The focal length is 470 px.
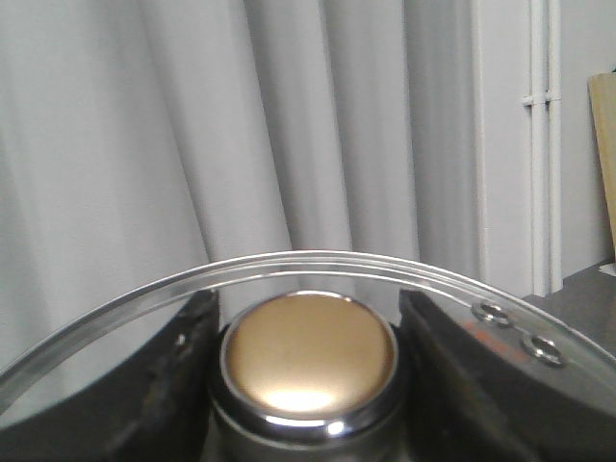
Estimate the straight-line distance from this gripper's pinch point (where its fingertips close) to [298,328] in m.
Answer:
0.005

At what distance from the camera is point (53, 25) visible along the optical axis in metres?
0.452

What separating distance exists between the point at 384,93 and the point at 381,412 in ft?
2.086

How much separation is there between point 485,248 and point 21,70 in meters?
0.714

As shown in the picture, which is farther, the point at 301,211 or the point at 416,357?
the point at 301,211

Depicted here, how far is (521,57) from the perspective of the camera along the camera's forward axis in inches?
31.29

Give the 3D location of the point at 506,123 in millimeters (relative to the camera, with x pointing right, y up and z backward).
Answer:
(332, 148, -801)

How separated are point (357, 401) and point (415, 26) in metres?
0.706

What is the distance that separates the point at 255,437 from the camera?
0.315 feet

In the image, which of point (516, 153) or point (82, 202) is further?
point (516, 153)

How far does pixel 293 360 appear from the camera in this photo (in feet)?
0.358

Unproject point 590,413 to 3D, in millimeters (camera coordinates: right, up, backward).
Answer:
(38, -27, -64)

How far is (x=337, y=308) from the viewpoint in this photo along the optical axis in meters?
0.122

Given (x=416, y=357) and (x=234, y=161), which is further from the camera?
(x=234, y=161)

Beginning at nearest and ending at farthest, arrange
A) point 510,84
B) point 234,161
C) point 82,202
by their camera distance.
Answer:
point 82,202 → point 234,161 → point 510,84

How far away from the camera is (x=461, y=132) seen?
0.766m

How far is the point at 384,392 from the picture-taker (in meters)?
0.098

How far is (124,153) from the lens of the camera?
1.627 ft

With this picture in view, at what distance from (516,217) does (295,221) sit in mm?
429

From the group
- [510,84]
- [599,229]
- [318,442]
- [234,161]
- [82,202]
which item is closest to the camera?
[318,442]

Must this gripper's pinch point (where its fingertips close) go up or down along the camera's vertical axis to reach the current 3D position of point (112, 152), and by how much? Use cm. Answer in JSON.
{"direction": "up", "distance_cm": 9.4}

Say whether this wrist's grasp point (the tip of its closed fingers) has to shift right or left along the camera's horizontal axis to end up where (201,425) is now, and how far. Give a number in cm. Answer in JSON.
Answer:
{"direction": "left", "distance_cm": 2.1}

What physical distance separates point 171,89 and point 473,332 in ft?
1.499

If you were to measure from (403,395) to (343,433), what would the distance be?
1.5 cm

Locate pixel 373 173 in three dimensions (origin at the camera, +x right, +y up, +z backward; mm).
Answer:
(99, 58, -717)

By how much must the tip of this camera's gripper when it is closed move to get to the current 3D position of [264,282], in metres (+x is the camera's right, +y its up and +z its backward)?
(-0.022, -0.003, -0.128)

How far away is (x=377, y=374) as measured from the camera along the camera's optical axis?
10.3 cm
